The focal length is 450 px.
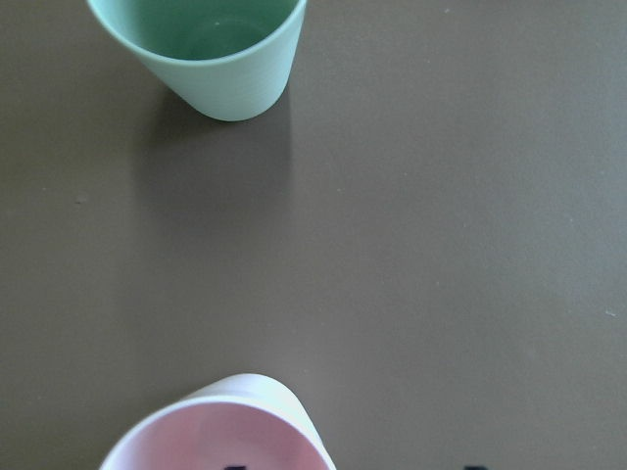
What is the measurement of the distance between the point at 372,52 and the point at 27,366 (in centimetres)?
22.9

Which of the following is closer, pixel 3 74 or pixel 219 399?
pixel 219 399

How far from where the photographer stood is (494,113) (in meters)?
0.23

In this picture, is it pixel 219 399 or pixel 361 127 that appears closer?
pixel 219 399

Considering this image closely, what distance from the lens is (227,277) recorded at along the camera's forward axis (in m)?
0.22

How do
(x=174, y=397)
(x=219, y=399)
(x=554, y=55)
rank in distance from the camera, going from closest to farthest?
(x=219, y=399) → (x=174, y=397) → (x=554, y=55)

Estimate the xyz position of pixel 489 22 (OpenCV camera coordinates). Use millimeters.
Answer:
(92, -111, 237)

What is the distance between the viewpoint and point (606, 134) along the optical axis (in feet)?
0.77

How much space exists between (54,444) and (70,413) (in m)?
0.01

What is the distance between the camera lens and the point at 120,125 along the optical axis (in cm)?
22.6

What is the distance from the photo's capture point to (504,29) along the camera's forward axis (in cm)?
23.7

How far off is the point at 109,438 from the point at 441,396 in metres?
0.16

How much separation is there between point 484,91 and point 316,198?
0.10 m

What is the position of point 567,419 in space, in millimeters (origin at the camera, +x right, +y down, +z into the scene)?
(123, 91, 220)

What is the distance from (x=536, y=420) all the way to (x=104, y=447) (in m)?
0.21

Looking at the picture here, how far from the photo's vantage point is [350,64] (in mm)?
233

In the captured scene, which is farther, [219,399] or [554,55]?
[554,55]

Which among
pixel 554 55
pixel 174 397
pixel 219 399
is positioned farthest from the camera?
pixel 554 55

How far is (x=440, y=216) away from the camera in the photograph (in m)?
0.23

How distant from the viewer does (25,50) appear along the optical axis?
22.8cm

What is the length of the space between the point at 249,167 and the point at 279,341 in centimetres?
8.7

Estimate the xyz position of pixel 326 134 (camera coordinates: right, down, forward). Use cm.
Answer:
(0.6, -5.0, 22.9)

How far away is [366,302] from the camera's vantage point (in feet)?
0.73
